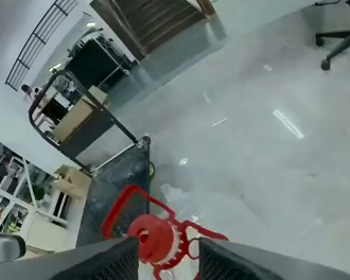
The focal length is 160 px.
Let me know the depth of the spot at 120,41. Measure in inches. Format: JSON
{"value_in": 97.0}
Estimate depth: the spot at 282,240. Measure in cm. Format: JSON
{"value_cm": 45.5}
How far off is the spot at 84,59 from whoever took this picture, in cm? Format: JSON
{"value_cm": 218.8}
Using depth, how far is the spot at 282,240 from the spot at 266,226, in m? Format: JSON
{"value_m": 0.080}
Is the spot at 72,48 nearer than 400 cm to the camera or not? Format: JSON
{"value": true}
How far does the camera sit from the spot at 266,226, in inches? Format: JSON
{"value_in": 20.3}
